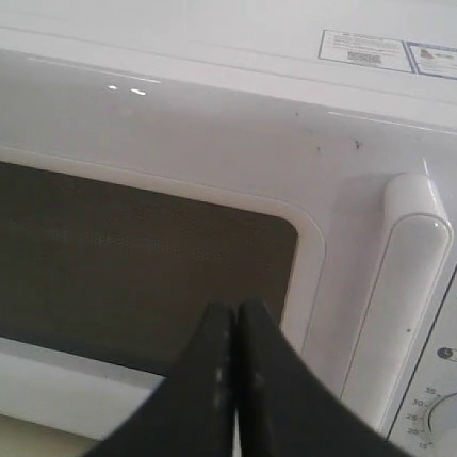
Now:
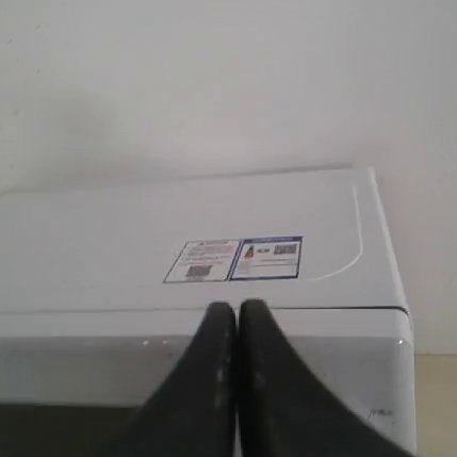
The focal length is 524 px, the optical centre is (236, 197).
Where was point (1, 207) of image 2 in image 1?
out of view
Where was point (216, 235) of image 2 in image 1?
[362, 32]
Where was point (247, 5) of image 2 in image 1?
out of view
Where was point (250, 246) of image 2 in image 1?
[421, 49]
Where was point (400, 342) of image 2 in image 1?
out of view
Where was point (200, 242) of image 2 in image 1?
[345, 32]
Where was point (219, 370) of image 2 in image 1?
on the gripper
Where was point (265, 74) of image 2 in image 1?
out of view
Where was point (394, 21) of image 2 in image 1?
out of view
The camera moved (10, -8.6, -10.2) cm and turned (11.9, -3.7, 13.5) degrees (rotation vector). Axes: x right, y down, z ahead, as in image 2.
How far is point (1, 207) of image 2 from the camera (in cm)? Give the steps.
Same point in image 1: out of view, so can't triangulate
Depth by eye ≈ 64.0 cm
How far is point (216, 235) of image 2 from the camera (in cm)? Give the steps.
Same point in image 1: (362, 32)
Lens distortion: small
Corrected for the turn = (362, 32) rotated by (-11.9, 3.7, -13.5) degrees = (363, 116)
Parallax in x = 363 − 216 = 147 px
Pixels from centre = 363 − 236 = 127 px
Depth = (focal length × move right − pixels from centre × move ahead) / parallax = (524 × 10 − 127 × (-10.2)) / 147 = (5240 − (-1295.4)) / 147 = 6535.4 / 147 = 44.5 cm
